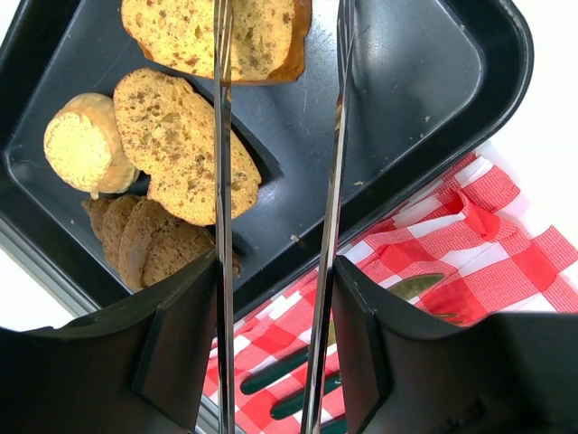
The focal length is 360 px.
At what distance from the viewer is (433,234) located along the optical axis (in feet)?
0.65

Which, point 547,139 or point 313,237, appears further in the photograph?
point 313,237

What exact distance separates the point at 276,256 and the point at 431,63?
0.16 m

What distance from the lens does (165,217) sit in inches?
9.18

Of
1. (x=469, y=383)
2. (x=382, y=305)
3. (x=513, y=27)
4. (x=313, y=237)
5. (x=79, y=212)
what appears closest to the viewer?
(x=469, y=383)

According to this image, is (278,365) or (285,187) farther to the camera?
(278,365)

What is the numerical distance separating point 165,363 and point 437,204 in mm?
169

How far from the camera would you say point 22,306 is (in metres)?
0.35

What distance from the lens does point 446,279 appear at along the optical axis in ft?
0.75

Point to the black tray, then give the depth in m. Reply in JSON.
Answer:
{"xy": [433, 81], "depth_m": 0.193}

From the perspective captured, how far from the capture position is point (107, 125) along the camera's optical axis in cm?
21.5

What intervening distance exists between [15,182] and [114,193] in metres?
0.11

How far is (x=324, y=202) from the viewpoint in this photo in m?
0.23

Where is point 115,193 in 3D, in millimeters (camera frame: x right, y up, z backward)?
(-124, 20, -252)

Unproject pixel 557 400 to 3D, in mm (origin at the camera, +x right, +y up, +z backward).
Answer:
(22, -15, -29)

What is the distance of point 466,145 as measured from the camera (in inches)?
7.08

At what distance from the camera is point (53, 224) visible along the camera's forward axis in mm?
298

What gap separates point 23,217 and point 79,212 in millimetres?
45
